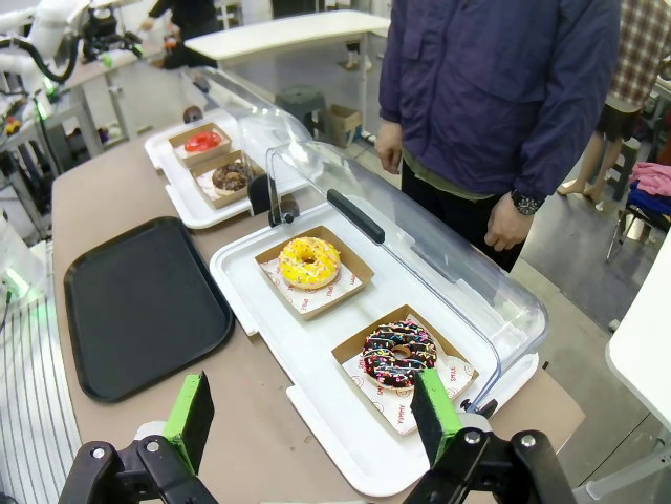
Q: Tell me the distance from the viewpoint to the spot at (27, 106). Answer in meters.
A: 1.333 m
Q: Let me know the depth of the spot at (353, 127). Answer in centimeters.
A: 235.6 cm
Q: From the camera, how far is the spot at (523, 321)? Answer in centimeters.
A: 35.9 cm
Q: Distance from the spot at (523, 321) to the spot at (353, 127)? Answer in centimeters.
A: 220.6 cm
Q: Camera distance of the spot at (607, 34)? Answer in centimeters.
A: 35.4 cm
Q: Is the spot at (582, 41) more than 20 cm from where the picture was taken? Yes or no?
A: yes
